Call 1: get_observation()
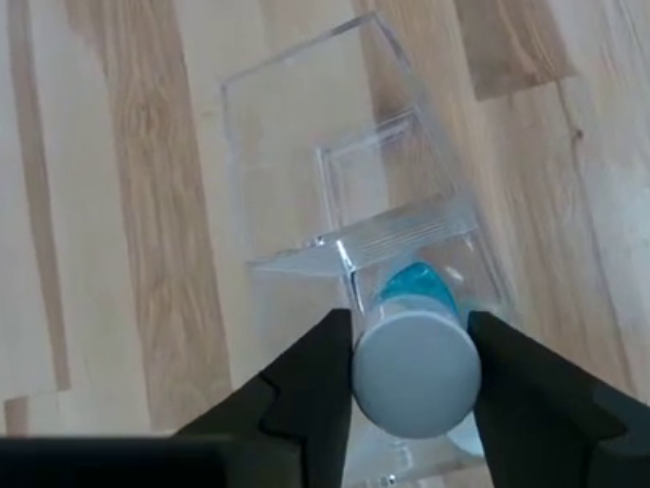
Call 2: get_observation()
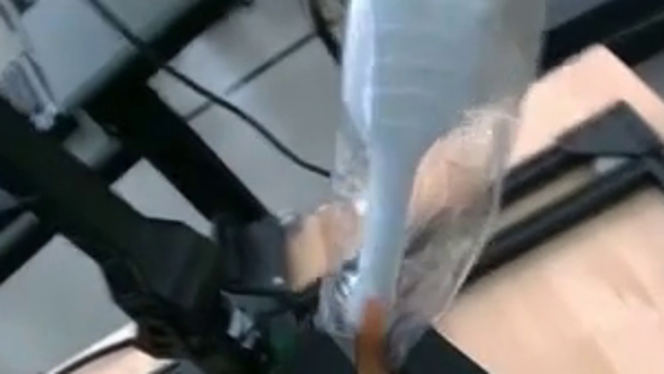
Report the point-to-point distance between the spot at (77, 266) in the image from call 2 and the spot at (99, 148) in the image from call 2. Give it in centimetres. The straight-line distance between the spot at (77, 266) in the image from call 2 and the spot at (99, 148) in the image from call 2 is 179.2 cm.
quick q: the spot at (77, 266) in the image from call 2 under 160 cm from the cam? no
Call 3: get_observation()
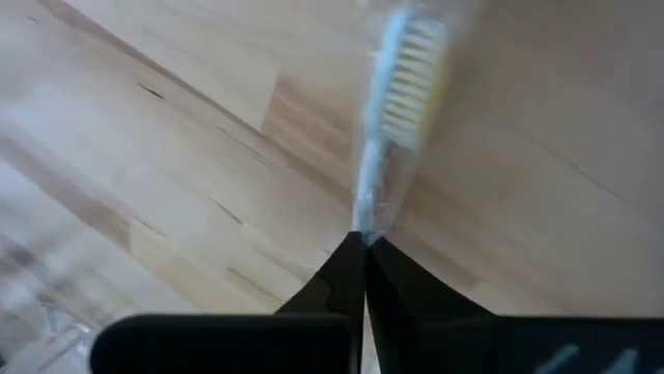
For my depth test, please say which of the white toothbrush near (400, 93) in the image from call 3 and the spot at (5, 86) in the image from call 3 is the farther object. In terms of distance to the camera, between the white toothbrush near (400, 93) in the image from call 3 and the spot at (5, 86) in the image from call 3 the larger belongs to the spot at (5, 86) in the image from call 3.
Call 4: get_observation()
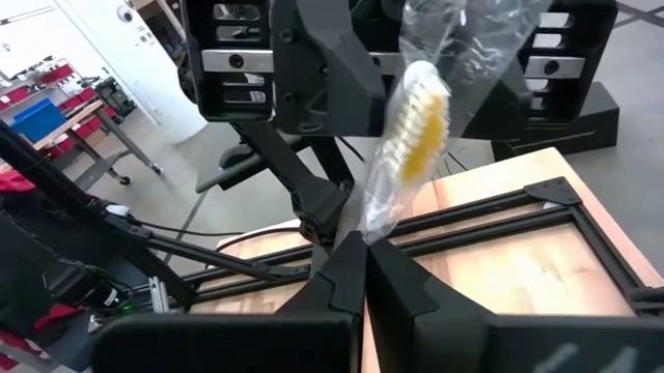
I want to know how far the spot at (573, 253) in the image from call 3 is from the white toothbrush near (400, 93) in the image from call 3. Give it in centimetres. Straight-line distance, the spot at (573, 253) in the image from call 3 to the white toothbrush near (400, 93) in the image from call 3: 6.6 cm.
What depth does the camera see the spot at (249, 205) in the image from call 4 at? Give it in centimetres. The spot at (249, 205) in the image from call 4 appears at a camera distance of 253.2 cm.
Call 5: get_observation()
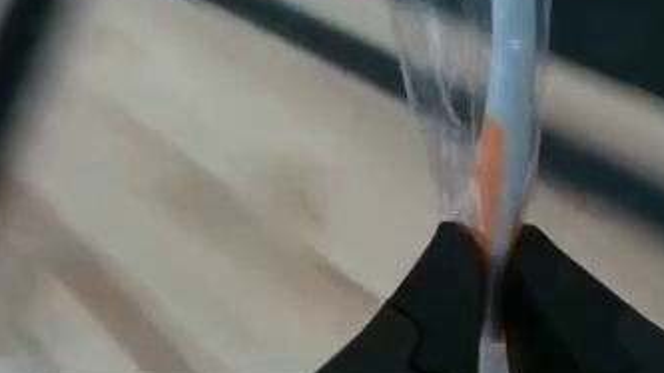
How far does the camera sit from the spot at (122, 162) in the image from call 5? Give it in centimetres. The camera is separated from the spot at (122, 162) in the image from call 5 by 45.7 cm.
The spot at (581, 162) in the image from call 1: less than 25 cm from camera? yes
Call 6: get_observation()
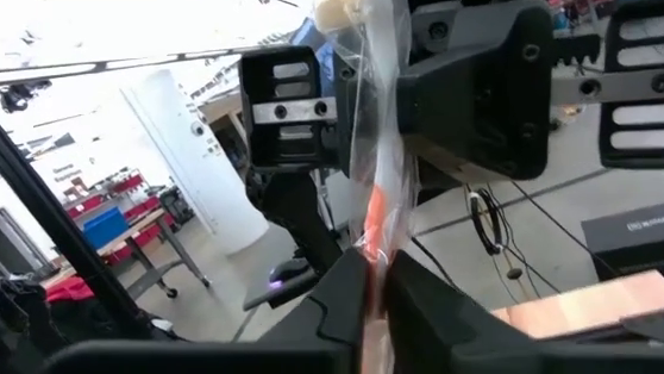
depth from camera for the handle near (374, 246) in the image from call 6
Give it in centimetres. The handle near (374, 246) in the image from call 6 appears at a camera distance of 9.2 cm.
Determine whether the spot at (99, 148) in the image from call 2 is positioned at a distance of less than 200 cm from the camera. yes
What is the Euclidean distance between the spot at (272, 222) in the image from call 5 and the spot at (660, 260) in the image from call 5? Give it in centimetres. The straight-line distance between the spot at (272, 222) in the image from call 5 and the spot at (660, 260) in the image from call 5 is 20.8 cm.
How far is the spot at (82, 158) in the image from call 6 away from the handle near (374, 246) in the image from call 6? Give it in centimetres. distance from the spot at (82, 158) in the image from call 6 to the handle near (374, 246) in the image from call 6 is roughly 547.0 cm
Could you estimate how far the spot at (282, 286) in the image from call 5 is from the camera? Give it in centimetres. The z-distance from the camera to the spot at (282, 286) in the image from call 5 is 36.5 cm.
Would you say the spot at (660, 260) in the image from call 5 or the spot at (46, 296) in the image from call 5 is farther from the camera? Comparing how far the spot at (660, 260) in the image from call 5 and the spot at (46, 296) in the image from call 5 are from the camera, the farther is the spot at (46, 296) in the image from call 5.
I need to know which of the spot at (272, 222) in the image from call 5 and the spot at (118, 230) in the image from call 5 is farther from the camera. In terms of distance to the camera, between the spot at (272, 222) in the image from call 5 and the spot at (118, 230) in the image from call 5 the larger belongs to the spot at (118, 230) in the image from call 5.
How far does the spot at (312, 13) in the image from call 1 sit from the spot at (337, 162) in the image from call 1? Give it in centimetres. The actual distance between the spot at (337, 162) in the image from call 1 and the spot at (312, 13) in the image from call 1 is close to 7.2 cm.
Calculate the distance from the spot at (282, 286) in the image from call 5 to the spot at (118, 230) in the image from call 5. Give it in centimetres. Measured point to point, the spot at (282, 286) in the image from call 5 and the spot at (118, 230) in the image from call 5 are 14.5 cm apart.
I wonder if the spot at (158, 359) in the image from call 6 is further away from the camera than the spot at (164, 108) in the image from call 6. no
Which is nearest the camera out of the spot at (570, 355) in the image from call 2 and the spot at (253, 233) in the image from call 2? Comparing the spot at (570, 355) in the image from call 2 and the spot at (253, 233) in the image from call 2, the smaller distance from the camera belongs to the spot at (570, 355) in the image from call 2.
